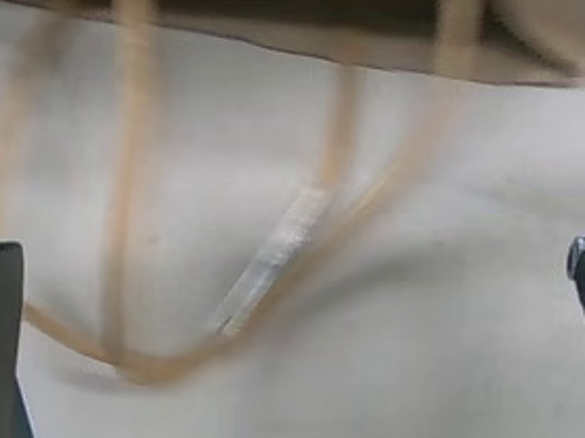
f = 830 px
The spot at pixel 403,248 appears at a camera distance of 184 mm.
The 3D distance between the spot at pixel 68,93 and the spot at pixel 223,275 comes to 56 mm.
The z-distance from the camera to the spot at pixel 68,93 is 189 mm.
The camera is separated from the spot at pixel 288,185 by 187 mm.
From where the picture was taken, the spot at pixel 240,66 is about 194 mm away.
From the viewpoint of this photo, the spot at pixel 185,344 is 173 mm away.
